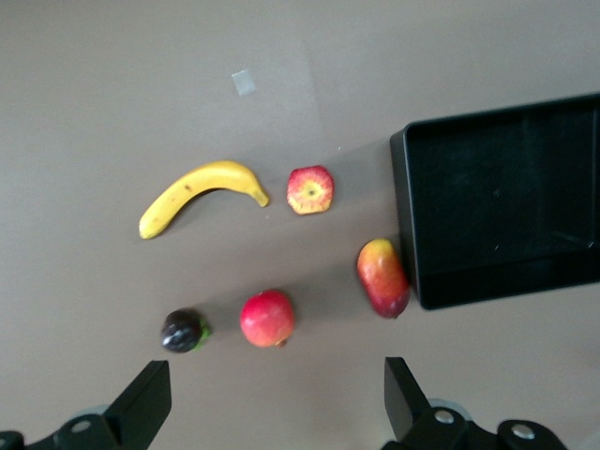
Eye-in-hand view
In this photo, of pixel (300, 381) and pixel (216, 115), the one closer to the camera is pixel (216, 115).
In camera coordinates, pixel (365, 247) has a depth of 52.4 centimeters.
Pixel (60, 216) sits 53.0 centimeters from the camera.
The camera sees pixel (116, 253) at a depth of 54.5 centimeters.
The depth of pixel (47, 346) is 57.6 centimeters.
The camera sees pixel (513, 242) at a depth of 56.0 centimeters.
